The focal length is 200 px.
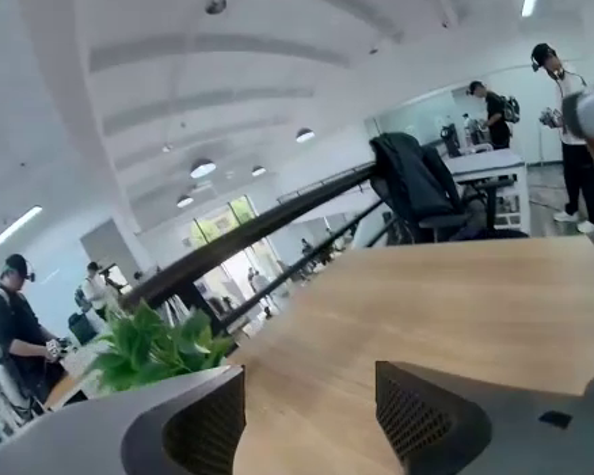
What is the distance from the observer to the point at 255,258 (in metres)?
8.566

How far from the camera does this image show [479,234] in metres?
0.965

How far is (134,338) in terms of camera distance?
231 millimetres

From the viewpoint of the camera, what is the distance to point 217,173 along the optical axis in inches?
279.58

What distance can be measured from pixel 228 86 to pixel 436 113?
5.909 metres

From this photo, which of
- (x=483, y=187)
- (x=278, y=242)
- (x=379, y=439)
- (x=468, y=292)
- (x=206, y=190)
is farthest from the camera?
(x=278, y=242)

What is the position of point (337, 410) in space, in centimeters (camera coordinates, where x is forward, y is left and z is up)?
(23.4, -5.6, -25.3)

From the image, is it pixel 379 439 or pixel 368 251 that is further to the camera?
pixel 368 251

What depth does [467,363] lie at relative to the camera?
207mm

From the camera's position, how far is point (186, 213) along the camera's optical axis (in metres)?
7.051

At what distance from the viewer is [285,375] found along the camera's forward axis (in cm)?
34.2

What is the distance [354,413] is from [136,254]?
20.224ft

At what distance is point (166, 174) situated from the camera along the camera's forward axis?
5.772 metres

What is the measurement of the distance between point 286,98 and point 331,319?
258.51 inches

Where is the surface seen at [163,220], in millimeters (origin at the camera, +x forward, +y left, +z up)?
(6455, 4538, 677)

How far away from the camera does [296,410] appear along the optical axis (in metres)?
0.260

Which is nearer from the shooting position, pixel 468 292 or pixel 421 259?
pixel 468 292

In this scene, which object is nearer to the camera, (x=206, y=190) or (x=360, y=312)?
(x=360, y=312)

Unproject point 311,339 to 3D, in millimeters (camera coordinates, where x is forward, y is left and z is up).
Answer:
(412, -29, -223)

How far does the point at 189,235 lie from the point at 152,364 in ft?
25.633

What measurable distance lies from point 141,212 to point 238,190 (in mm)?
3571

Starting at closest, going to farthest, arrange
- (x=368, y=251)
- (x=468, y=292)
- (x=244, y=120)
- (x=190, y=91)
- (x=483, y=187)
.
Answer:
(x=468, y=292) → (x=368, y=251) → (x=483, y=187) → (x=190, y=91) → (x=244, y=120)

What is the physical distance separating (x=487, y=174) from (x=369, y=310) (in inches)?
64.30
